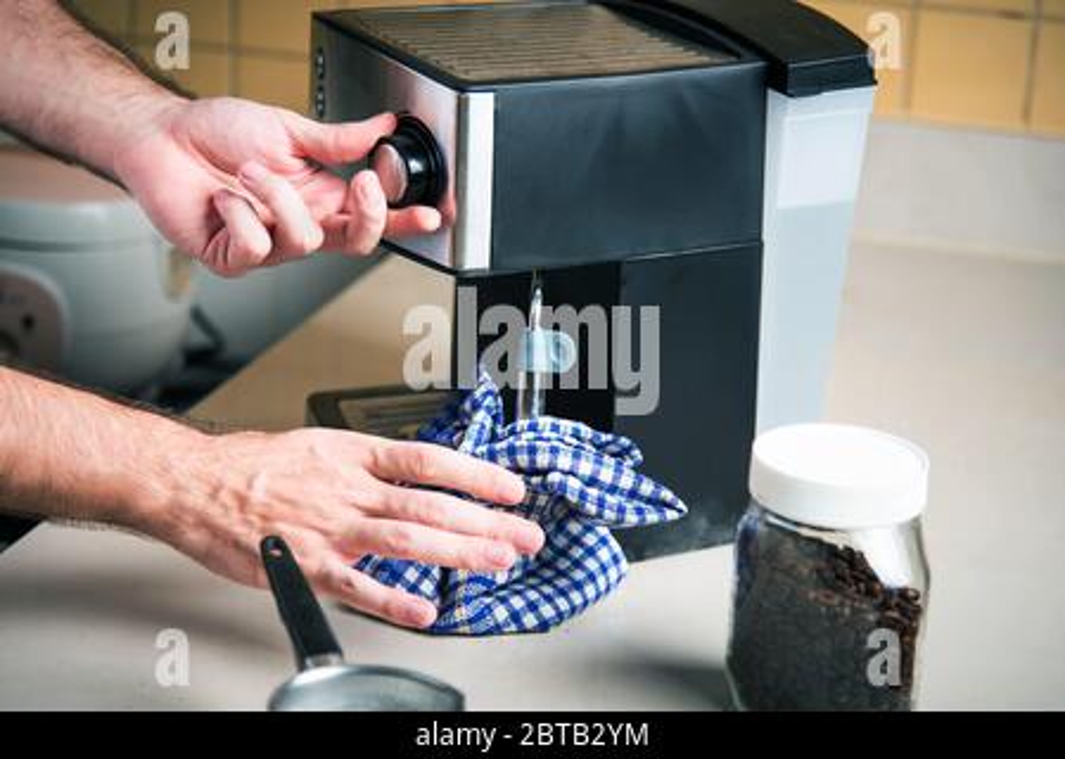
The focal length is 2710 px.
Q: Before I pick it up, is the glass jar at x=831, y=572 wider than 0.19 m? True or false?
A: False.
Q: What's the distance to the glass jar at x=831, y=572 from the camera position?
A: Looks like 1.42 m.
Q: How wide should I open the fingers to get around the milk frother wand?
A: About 0.01 m.
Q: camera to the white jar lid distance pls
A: 1.41 m.
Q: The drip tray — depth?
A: Depth: 1.77 m.
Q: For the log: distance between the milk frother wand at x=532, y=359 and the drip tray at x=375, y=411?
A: Close to 0.18 m.
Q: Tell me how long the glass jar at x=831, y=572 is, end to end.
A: About 0.15 m, I think.
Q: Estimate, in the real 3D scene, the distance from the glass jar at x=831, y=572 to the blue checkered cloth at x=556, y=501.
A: It comes to 0.22 m.
